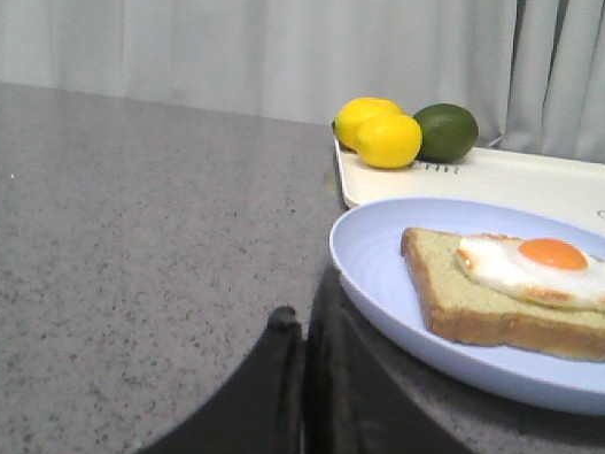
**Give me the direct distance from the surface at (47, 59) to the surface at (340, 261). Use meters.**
Roughly 0.595 meters.

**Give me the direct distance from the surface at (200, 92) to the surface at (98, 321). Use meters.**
Roughly 0.537 meters.

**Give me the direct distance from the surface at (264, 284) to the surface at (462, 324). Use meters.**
Roughly 0.117 meters.

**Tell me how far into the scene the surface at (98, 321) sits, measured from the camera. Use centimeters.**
Roughly 28.5 centimeters.

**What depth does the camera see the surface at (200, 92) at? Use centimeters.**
Roughly 76.9 centimeters.

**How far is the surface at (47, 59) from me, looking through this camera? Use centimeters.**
Roughly 74.7 centimeters.

